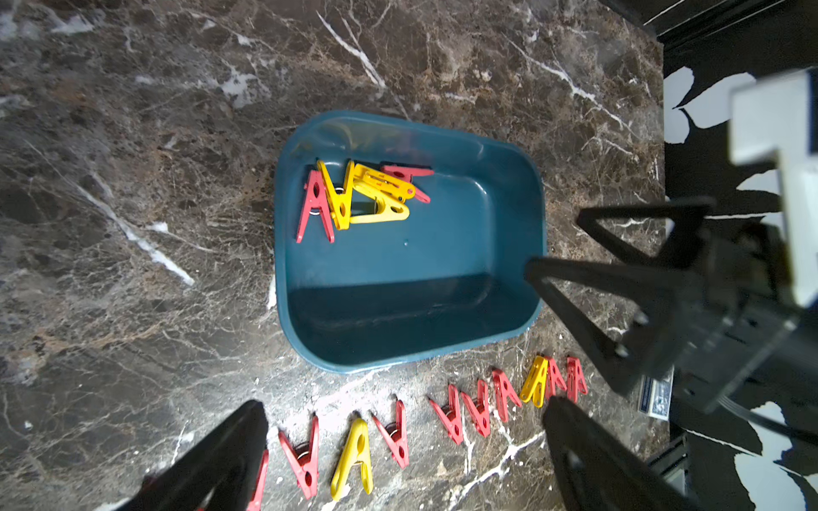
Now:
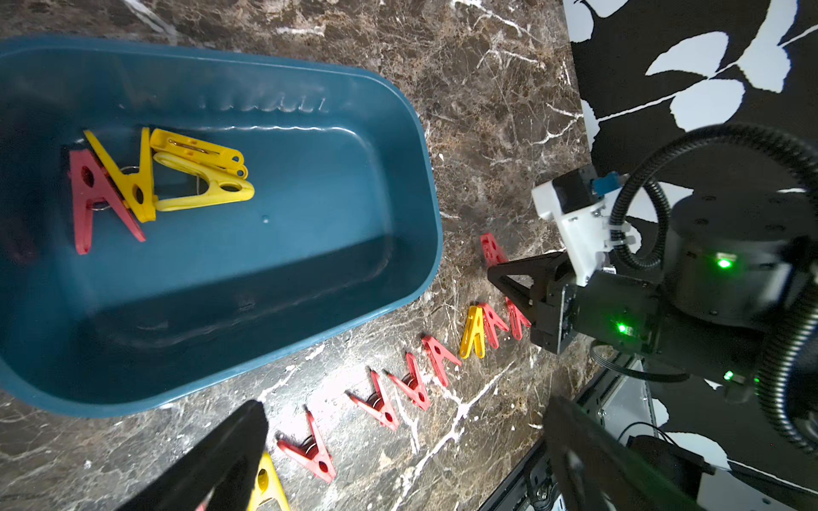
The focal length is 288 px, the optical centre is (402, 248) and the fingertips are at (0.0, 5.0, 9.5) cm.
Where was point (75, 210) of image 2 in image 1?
[303, 211]
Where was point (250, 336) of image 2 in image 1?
[386, 334]
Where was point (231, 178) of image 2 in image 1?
[399, 203]
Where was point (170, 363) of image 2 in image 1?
[336, 340]
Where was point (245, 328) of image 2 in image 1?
[382, 327]
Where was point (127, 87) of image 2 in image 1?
[350, 136]
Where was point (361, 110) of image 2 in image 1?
[492, 168]
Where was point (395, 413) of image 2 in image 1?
[460, 429]
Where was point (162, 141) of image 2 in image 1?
[361, 173]
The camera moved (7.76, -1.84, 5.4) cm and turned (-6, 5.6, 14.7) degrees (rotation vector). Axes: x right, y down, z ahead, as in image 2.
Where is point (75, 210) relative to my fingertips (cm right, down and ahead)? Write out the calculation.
In image 1: (303, 211)
Lens distortion: small
Without the rotation = (303, 211) rotated by (6, -5.6, -14.7) degrees = (258, 210)
Disparity in x = 258 - 75 = 183 px
Pixels from centre = 258 - 402 = -144 px
Depth = (focal length · move right - pixels from centre · move ahead) / disparity = (288 · 7.76 - (-144) · 5.4) / 183 = (2234.88 - (-777.6)) / 183 = 3012.48 / 183 = 16.5 cm
Right of the camera ≈ -18.8 cm
Down from the camera ≈ -2.0 cm
Offset = (right, down, depth) - fingertips = (-18.8, -2.0, 16.5) - (0.0, 5.0, 9.5) = (-18.8, -7.0, 7.0) cm
Is that point where the fingertips would close? no
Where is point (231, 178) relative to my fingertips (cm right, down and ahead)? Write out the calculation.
In image 1: (399, 203)
Lens distortion: small
Without the rotation = (399, 203) rotated by (6, -5.6, -14.7) degrees = (355, 177)
Disparity in x = 355 - 231 = 124 px
Pixels from centre = 355 - 402 = -47 px
Depth = (focal length · move right - pixels from centre · move ahead) / disparity = (288 · 7.76 - (-47) · 5.4) / 124 = (2234.88 - (-253.8)) / 124 = 2488.68 / 124 = 20.1 cm
Right of the camera ≈ -12.0 cm
Down from the camera ≈ -4.5 cm
Offset = (right, down, depth) - fingertips = (-12.0, -4.5, 20.1) - (0.0, 5.0, 9.5) = (-12.0, -9.5, 10.6) cm
Is that point where the fingertips would close? no
